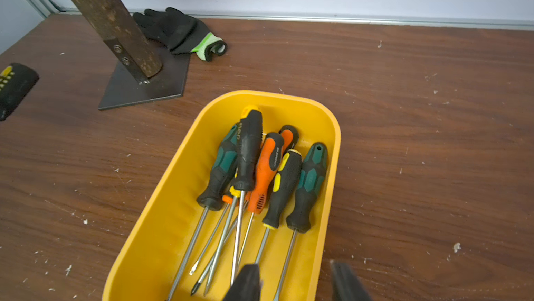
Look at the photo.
How far are the fingers' ends from the handle at 287,175?
around 16.4 cm
How far left/right must the TCP travel to sit in line with the yellow storage box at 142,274?
left by 13.4 cm
Right or left: which way to slide the gripper toward the screwdriver at 314,165?
right
Does the TCP fall short of the yellow storage box after 5 cm along its heading? Write 1 for yes and 0 for no.
1
Would the screwdriver at 314,165 remain out ahead of the end effector after it moves 40 cm forward? Write 1 for yes and 0 for no.
0
